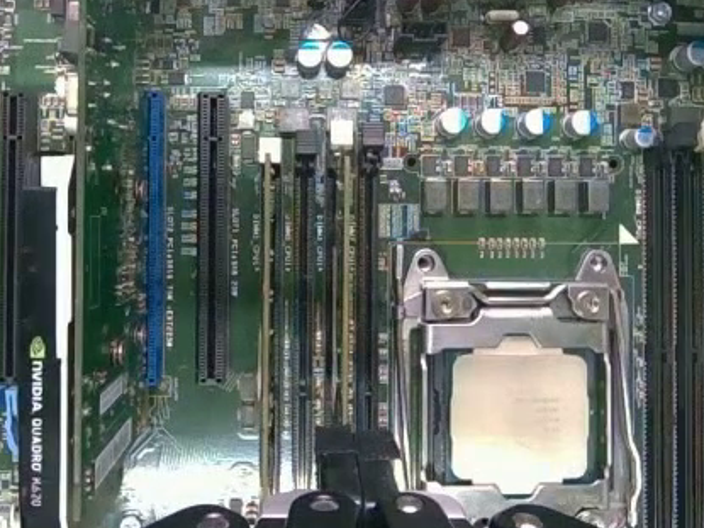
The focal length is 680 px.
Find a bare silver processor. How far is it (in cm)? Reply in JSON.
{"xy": [523, 421], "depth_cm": 20.8}
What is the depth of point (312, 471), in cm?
20.9
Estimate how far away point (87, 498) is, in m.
0.15
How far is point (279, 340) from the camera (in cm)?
21.3
